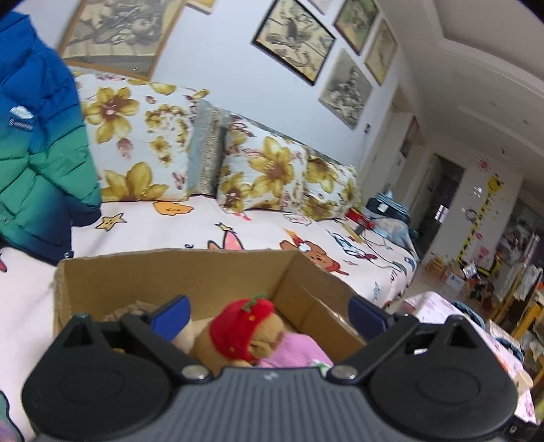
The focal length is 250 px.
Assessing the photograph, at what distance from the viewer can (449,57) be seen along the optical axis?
1323 mm

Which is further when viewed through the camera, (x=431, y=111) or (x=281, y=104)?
(x=431, y=111)

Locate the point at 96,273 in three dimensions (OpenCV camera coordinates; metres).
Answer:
(-0.138, 0.027, 0.168)

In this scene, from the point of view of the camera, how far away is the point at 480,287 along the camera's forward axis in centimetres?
271.3

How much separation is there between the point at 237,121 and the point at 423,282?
278.5 cm

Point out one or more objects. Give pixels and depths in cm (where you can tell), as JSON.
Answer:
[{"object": "open brown corrugated cardboard box", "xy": [163, 272], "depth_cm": 21.2}, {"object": "soft pink cloth", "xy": [292, 350]}, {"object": "cartoon-printed sofa cover", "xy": [190, 224], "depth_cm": 66.3}, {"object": "red knitted strawberry hat", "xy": [242, 328]}, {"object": "puffy quilted blue-and-green jacket", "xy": [37, 142]}]

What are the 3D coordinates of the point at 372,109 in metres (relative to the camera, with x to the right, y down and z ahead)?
(0.838, -1.056, 1.765)

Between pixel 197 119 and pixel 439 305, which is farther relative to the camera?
pixel 197 119

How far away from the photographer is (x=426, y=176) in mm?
3339

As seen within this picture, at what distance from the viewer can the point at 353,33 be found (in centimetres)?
116.8

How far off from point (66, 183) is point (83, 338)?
495mm

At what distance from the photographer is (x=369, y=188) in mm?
2763

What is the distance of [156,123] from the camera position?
593mm

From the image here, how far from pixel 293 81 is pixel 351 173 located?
0.648m

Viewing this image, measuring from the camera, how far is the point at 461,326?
0.236ft

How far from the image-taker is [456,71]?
1.454m

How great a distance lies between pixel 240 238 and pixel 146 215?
0.281m
